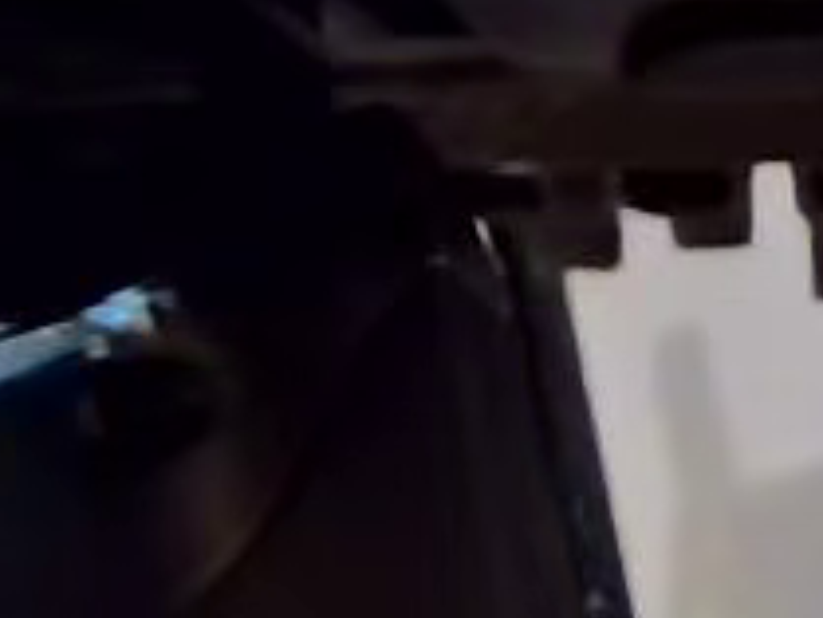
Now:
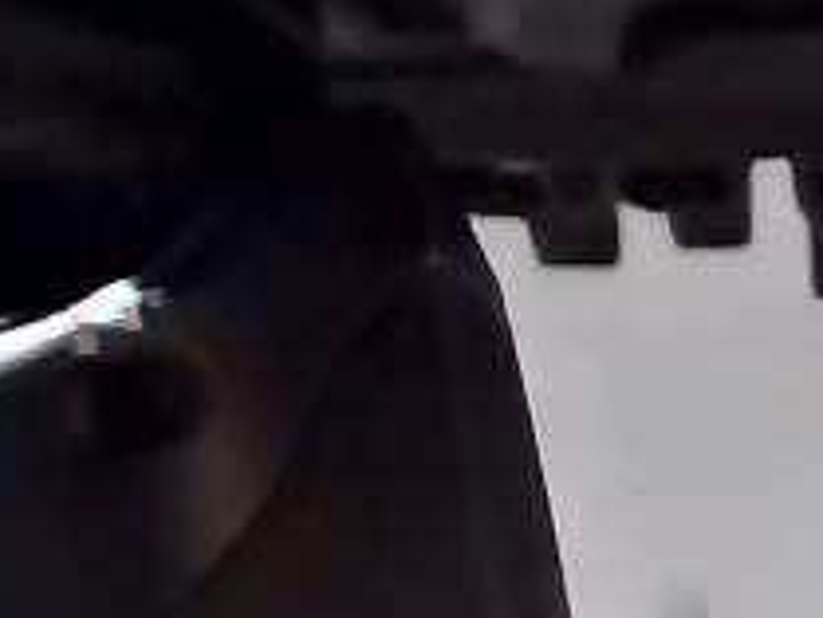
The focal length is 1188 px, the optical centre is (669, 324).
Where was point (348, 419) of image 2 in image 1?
on the gripper
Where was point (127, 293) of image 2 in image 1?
on the gripper
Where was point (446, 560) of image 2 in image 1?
on the gripper
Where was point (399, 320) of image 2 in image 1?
on the gripper
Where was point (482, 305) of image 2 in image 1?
on the gripper
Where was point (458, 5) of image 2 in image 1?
on the gripper
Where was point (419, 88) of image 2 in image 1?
on the gripper
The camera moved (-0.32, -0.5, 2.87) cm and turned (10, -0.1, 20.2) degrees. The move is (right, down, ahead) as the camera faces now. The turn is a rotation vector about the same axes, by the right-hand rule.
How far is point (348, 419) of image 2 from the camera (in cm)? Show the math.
Match in image 1: it moves with the camera, so can't triangulate
Estimated depth: about 6.0 cm
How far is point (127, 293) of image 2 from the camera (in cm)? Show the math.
Match in image 1: it moves with the camera, so can't triangulate
Estimated depth: about 5.3 cm
